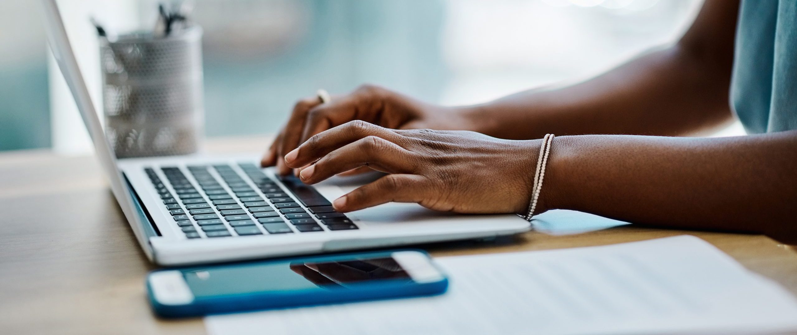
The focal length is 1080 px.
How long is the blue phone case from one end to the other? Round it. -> Approximately 14cm
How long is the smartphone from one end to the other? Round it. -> Approximately 14cm
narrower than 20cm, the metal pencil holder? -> Yes
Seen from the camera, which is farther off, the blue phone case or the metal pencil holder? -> The metal pencil holder
